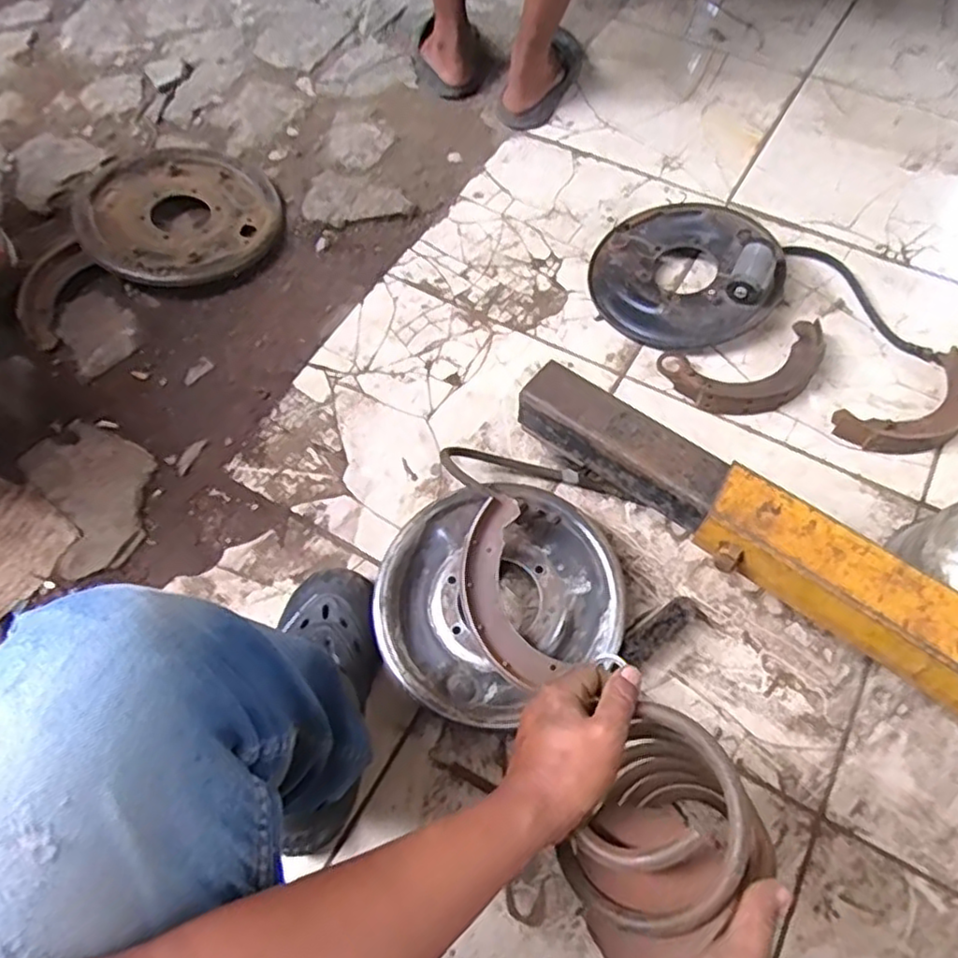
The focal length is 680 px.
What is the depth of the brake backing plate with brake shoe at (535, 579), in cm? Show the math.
Edges: (372, 606), (625, 606)
Actual span across the view ≈ 28.1 cm
Span in pixels = 625 − 372 = 253 px
Depth = focal length × actual span ÷ span in pixels = 680 × 28.1 ÷ 253 = 75.5 cm
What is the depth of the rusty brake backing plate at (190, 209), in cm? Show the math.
Edges: (71, 214), (285, 214)
Actual span across the view ≈ 34.7 cm
Span in pixels = 285 − 71 = 214 px
Depth = focal length × actual span ÷ span in pixels = 680 × 34.7 ÷ 214 = 110.3 cm
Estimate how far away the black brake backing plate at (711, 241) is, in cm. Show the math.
Edges: (587, 278), (785, 278)
Actual span across the view ≈ 29.3 cm
Span in pixels = 785 − 587 = 198 px
Depth = focal length × actual span ÷ span in pixels = 680 × 29.3 ÷ 198 = 100.6 cm
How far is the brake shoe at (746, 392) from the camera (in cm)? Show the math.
Edges: (660, 372), (823, 332)
Actual span across the view ≈ 23.0 cm
Span in pixels = √((823 − 660)² + (372 − 332)²) = 168 px
Depth = focal length × actual span ÷ span in pixels = 680 × 23.0 ÷ 168 = 93.1 cm
